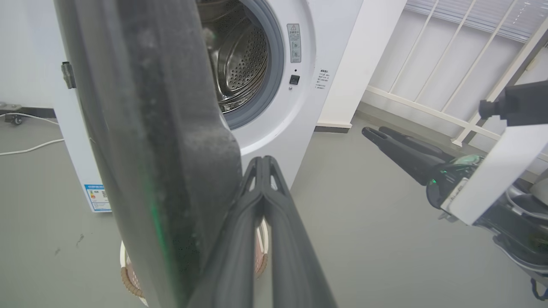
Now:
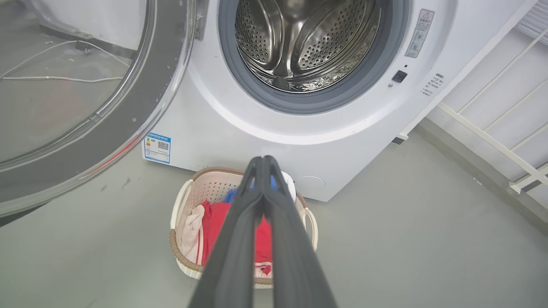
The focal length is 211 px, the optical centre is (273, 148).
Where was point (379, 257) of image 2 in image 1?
[343, 238]
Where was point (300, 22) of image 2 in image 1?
[216, 51]
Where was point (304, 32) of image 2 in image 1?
[222, 58]
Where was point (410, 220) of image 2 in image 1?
[367, 197]
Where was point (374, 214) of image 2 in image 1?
[332, 201]
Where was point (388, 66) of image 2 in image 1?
[282, 74]
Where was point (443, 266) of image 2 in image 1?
[404, 230]
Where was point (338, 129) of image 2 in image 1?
[264, 135]
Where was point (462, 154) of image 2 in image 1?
[404, 126]
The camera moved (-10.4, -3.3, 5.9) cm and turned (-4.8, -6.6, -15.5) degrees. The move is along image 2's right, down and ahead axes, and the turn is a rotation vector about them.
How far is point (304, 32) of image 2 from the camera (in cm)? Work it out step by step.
Same point in image 1: (222, 58)
Lens distortion: small
Without the rotation = (222, 58) rotated by (4.8, 6.6, 15.5) degrees = (274, 30)
Disparity in x = 274 - 304 = -30 px
Pixels from centre = 274 - 273 = 1 px
Depth = (focal length · move right - pixels from centre · move ahead) / disparity = (211 · (-10.4) - 1 · 5.9) / (-30) = (-2194.4 - 5.9) / (-30) = -2200.3 / (-30) = 73.3 cm
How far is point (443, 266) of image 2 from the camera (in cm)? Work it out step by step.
Same point in image 1: (404, 230)
Lens distortion: too large to triangulate
Estimated depth ≈ 75.7 cm
